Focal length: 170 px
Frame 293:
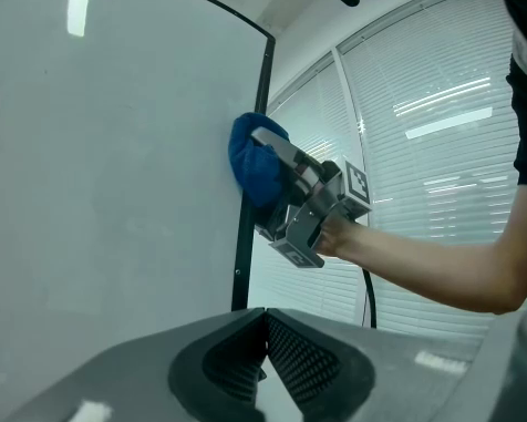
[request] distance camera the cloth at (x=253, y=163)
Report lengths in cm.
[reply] 18.7
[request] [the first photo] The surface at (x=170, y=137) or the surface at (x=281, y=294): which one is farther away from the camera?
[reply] surface at (x=281, y=294)
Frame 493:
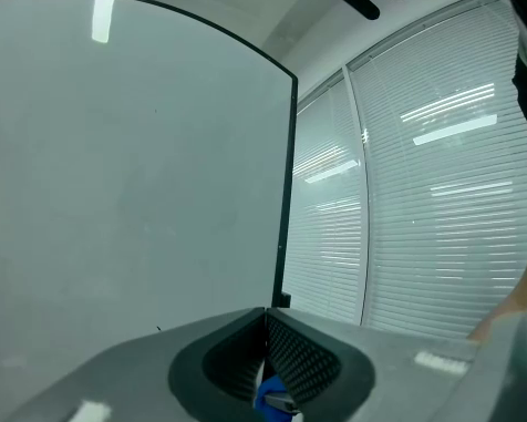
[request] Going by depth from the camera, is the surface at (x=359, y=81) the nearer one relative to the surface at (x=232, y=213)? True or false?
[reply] false
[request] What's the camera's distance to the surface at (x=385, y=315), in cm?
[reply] 47.1
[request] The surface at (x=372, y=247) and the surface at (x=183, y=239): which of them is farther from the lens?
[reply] surface at (x=372, y=247)
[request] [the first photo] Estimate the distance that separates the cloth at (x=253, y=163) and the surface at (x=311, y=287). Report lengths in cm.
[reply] 64.2
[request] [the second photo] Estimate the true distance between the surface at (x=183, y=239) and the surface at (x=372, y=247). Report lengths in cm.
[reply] 67.6
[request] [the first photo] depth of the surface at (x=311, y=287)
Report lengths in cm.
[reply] 65.7
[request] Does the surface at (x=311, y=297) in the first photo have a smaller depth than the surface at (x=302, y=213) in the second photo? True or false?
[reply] true
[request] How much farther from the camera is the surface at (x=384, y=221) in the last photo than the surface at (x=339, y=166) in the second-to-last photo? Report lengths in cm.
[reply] 36.7
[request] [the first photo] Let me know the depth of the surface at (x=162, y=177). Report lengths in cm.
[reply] 15.7
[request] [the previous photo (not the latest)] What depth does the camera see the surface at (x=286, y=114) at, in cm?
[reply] 102.1
